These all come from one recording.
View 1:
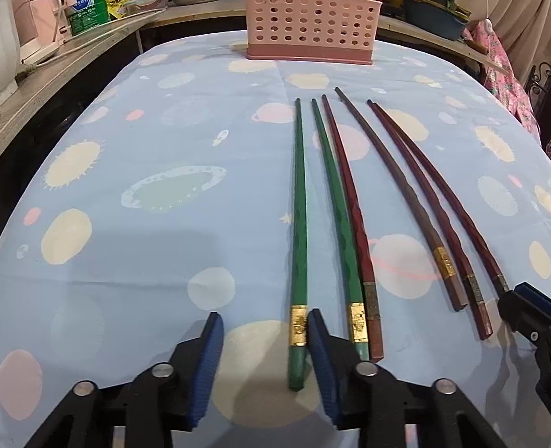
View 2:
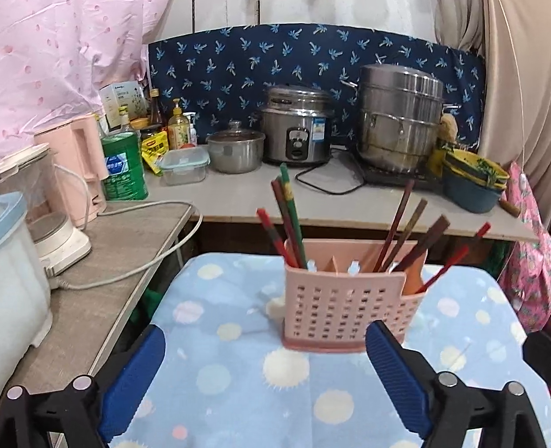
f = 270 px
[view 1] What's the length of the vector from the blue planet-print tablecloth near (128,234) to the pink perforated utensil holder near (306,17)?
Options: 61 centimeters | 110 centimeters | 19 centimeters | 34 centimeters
34 centimeters
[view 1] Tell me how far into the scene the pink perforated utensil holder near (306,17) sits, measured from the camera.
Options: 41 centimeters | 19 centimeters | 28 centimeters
28 centimeters
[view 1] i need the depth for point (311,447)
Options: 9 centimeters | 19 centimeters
9 centimeters
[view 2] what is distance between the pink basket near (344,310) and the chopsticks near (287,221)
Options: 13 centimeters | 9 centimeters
13 centimeters
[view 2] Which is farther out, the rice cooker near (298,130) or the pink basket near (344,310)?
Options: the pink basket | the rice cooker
the rice cooker
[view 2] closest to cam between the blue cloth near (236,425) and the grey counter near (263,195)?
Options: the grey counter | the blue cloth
the blue cloth
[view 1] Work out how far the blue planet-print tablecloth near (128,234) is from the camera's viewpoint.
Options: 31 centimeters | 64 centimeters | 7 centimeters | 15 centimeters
15 centimeters
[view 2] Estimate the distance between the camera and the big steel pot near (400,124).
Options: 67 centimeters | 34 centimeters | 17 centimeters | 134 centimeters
67 centimeters
